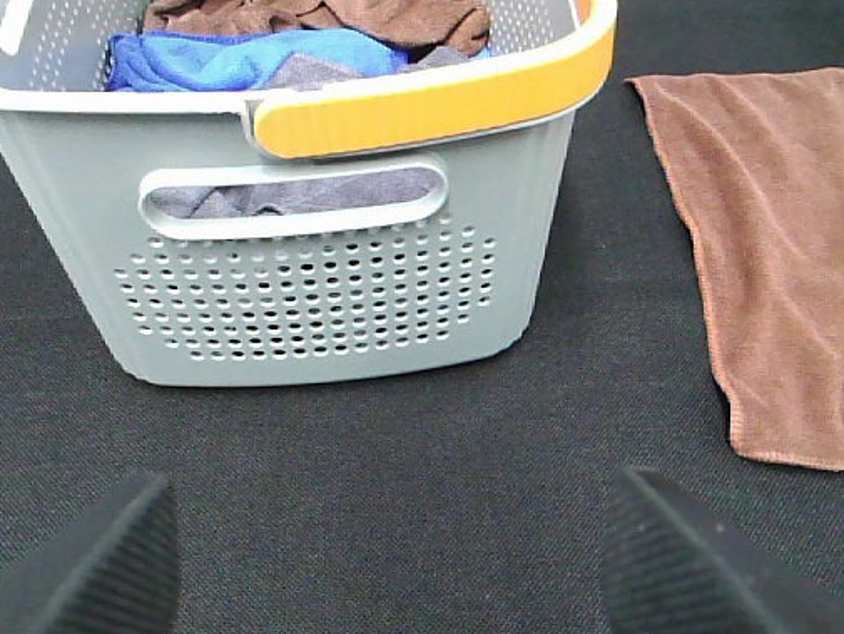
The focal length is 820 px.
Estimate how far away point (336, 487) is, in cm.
40.2
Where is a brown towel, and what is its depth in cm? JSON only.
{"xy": [798, 169], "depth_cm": 53.4}
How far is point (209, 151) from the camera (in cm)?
31.1
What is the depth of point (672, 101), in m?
0.581
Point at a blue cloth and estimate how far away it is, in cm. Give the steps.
Location: (154, 61)
Opposite edges: (112, 62), (406, 57)
Apparent span = √((406 - 112)² + (62 - 57)²) = 294 px
Real span ≈ 18.5 cm
Depth = focal length · real span / apparent span = 820 · 18.5 / 294 = 51.6 cm
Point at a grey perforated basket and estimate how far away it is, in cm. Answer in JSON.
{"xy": [422, 283], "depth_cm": 38.7}
